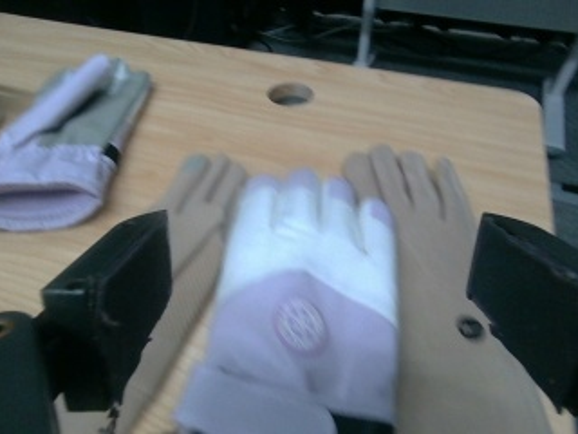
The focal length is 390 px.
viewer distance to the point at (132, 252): 73 mm
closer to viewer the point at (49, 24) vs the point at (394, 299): the point at (394, 299)
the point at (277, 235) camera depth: 236 mm
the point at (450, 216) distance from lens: 274 mm
